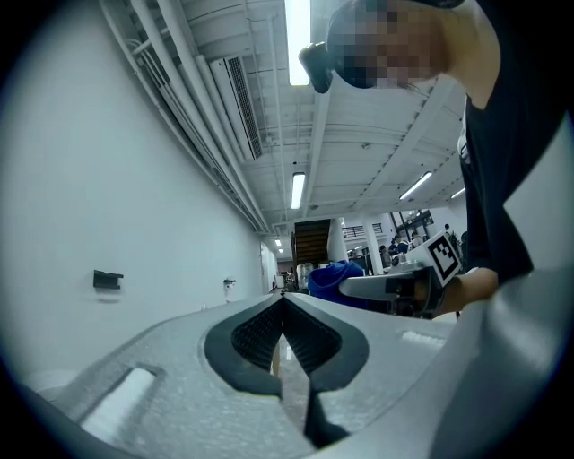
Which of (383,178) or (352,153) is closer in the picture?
(352,153)

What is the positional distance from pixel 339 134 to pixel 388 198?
3.142 meters

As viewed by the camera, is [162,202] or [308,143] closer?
[162,202]

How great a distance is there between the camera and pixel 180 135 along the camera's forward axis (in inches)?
42.37

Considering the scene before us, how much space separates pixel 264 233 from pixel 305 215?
1.427 meters

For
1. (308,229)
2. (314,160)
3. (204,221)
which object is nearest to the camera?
(204,221)

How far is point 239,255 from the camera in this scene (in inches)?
112.40

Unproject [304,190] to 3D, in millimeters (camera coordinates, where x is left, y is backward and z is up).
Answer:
(-460, -2872, 819)

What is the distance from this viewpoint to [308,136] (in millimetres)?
1752

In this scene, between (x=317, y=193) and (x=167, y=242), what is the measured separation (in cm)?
309.3

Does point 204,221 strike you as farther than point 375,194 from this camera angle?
No

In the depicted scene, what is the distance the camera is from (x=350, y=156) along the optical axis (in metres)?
2.125

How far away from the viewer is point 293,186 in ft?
7.552

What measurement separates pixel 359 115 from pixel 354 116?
0.220ft

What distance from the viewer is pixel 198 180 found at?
1.643 metres

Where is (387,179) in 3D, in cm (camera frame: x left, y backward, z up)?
(-237.4, -257.2, 110.9)

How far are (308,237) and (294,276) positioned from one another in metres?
1.698

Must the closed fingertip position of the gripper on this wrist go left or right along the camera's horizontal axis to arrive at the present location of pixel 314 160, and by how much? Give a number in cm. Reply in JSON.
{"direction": "right", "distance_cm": 48.0}

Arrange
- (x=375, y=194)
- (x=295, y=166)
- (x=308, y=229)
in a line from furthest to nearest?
(x=308, y=229) → (x=375, y=194) → (x=295, y=166)

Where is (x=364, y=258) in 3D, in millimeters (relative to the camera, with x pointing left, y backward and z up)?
(-2635, -3967, -996)

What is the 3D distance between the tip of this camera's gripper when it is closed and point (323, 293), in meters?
0.077

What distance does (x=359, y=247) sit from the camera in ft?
14.275

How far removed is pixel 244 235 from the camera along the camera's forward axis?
10.972 ft

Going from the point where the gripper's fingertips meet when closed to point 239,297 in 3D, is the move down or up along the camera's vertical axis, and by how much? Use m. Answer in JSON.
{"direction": "down", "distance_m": 1.304}

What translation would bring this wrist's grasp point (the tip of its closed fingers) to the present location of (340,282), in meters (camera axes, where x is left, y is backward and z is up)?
(-0.065, -0.050, -0.017)

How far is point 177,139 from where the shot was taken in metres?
1.149

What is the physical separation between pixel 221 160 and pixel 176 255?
1.268 meters
